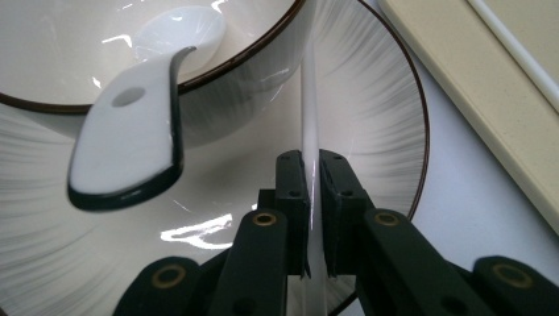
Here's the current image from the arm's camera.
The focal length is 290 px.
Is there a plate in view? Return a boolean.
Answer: True
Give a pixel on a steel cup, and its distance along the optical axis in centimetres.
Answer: I can't tell, because I don't see any steel cup.
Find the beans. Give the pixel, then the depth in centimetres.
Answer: I'd need a view that shows the beans, and this one doesn't.
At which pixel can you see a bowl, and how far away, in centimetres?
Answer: (59, 46), 10.8 cm
